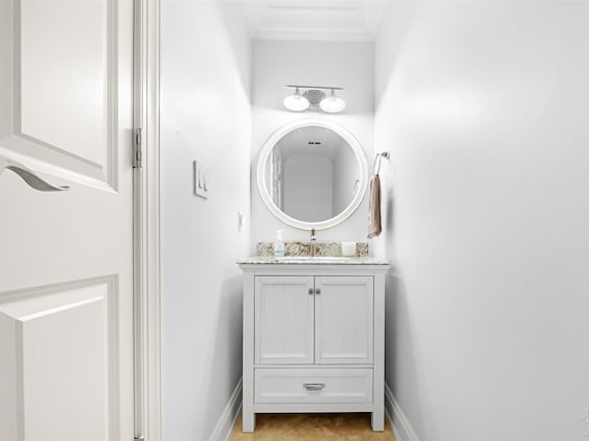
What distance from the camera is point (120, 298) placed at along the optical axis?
0.77 meters

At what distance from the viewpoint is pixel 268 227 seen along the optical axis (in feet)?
7.91

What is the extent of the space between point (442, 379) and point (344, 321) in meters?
0.64

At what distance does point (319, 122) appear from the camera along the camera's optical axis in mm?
2422

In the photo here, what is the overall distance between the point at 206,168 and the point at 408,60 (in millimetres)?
1055

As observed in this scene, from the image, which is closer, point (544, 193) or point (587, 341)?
point (587, 341)

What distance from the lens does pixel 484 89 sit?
888 mm

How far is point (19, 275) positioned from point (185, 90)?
804 mm

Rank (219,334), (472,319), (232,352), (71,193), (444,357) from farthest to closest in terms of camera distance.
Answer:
(232,352), (219,334), (444,357), (472,319), (71,193)

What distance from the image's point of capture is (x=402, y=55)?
5.47 feet

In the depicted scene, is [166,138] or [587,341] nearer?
[587,341]

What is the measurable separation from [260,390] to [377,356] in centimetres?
61

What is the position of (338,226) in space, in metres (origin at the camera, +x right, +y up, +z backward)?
(0.31, -0.04, -2.40)

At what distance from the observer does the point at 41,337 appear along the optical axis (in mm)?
548

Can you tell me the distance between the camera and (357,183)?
241 centimetres

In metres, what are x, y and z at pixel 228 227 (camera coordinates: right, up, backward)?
(-0.33, -0.03, -1.75)

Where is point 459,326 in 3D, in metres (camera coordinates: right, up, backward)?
(0.51, -0.33, -1.02)

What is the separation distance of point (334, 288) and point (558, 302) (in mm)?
1167

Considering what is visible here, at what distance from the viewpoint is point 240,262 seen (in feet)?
5.61

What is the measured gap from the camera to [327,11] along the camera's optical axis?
222cm

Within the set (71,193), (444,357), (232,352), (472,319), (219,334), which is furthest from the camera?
(232,352)

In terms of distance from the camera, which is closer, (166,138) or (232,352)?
(166,138)

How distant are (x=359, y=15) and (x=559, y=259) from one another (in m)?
2.17
